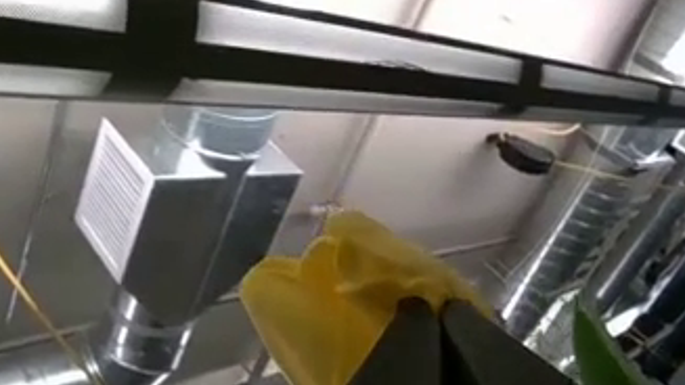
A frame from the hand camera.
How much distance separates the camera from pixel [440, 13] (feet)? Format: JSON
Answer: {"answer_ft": 9.0}
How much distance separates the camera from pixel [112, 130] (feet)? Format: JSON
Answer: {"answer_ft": 6.0}
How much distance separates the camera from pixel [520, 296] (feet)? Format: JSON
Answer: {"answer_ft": 14.5}
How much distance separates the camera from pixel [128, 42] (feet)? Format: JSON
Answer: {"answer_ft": 3.4}
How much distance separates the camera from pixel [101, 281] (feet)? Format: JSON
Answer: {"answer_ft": 8.1}
